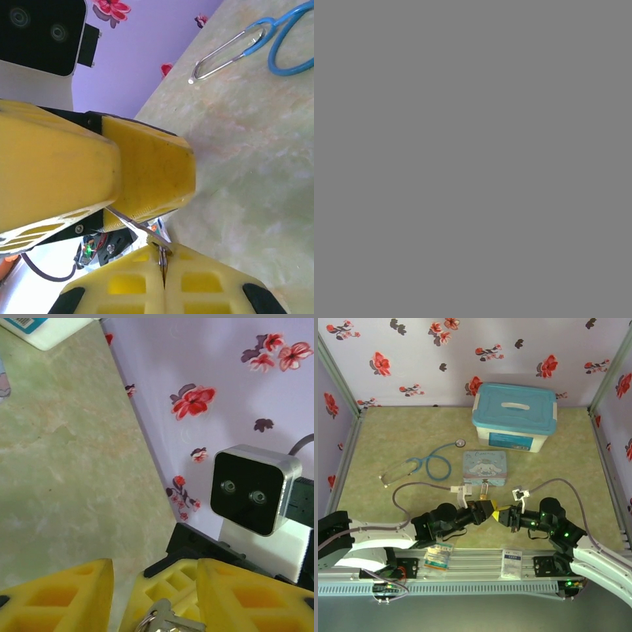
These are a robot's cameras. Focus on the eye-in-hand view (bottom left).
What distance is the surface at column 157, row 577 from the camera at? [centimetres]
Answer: 12.4 cm
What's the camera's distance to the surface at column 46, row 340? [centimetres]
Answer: 37.8 cm
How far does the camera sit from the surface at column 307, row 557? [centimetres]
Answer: 18.9 cm
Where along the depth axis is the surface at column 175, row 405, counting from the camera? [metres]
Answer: 0.678 m
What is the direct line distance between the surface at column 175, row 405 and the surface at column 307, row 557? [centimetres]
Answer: 55.0 cm
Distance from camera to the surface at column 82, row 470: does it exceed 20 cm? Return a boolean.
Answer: True
